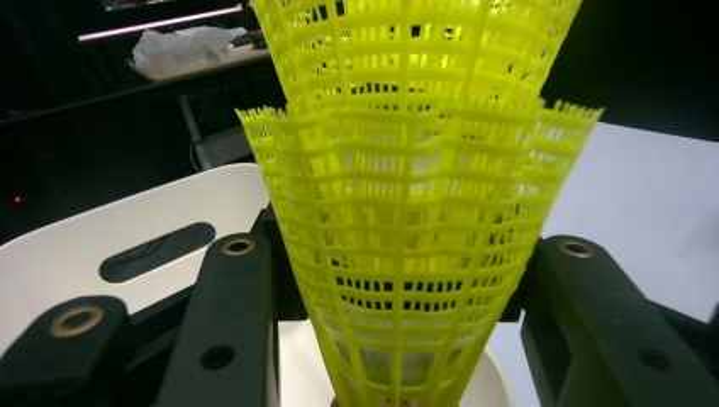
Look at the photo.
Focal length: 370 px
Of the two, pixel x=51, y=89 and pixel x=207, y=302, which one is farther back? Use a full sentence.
Seen from the camera, of pixel x=51, y=89 and pixel x=207, y=302 the further one is pixel x=51, y=89.
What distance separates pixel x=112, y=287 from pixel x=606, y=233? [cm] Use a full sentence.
Measured in 3D, the distance from pixel x=112, y=287 to pixel x=606, y=233 is 46.5 centimetres.
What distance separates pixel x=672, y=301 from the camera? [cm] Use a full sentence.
The scene depth at pixel x=672, y=301 is 30.9 centimetres.
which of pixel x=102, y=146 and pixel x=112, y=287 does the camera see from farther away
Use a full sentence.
Between pixel x=112, y=287 and pixel x=102, y=146, the one that lies farther from the camera is pixel x=102, y=146.
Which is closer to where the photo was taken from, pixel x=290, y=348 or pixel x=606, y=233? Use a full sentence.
Measured from the camera, the closer of pixel x=290, y=348 and pixel x=606, y=233 is pixel x=290, y=348.
